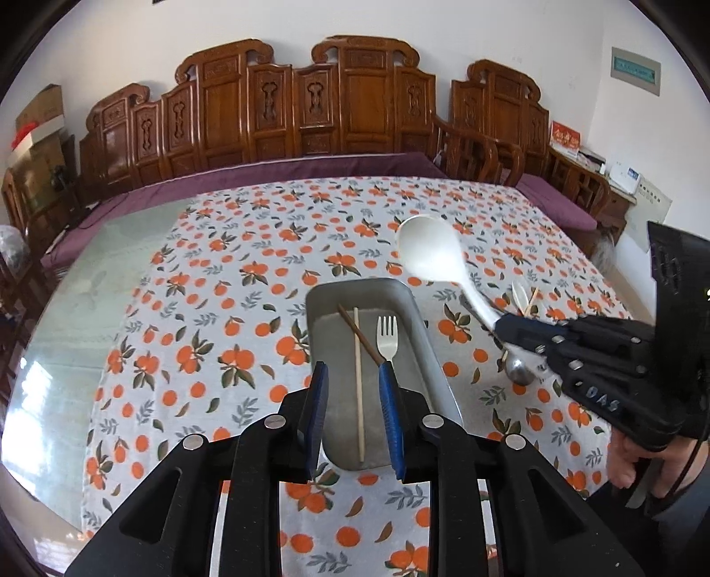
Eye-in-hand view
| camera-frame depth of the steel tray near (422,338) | 292 mm |
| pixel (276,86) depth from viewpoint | 958 mm |
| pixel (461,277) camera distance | 215 mm |
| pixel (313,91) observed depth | 1000 mm |
